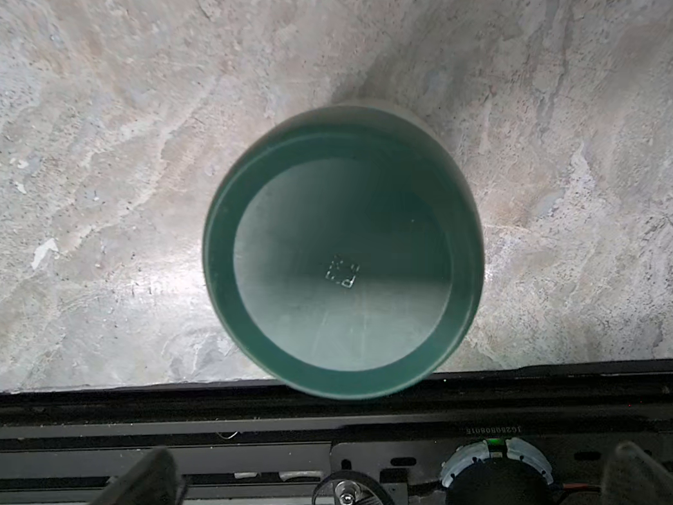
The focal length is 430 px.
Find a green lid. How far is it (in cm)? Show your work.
Location: (342, 231)
Endpoints: (272, 130), (418, 379)
Size in pixels = sqrt((418 - 272)^2 + (379 - 130)^2) = 289 px
Actual size: about 7.8 cm
Depth = focal length * actual size / size in pixels = 430 * 7.8 / 289 = 11.6 cm
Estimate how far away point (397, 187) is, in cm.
11.4
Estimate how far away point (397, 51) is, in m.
0.218
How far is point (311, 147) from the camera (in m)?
0.112
